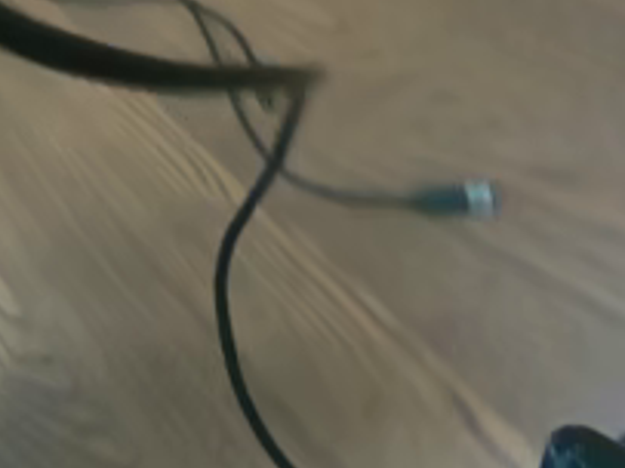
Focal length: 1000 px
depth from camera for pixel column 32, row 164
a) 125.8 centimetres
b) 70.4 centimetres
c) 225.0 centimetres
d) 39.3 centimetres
b)
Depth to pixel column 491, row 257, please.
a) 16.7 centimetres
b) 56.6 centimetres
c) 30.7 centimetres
b)
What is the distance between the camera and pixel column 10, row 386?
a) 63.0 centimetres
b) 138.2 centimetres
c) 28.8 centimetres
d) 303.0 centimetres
a)
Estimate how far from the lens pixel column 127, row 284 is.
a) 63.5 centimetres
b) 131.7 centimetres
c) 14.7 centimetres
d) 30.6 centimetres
a)
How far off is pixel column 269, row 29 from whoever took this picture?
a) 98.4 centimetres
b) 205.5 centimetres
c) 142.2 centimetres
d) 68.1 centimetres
d)
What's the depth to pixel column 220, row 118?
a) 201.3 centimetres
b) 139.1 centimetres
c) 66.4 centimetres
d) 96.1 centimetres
c)
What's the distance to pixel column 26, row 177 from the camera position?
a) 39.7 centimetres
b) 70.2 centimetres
b)
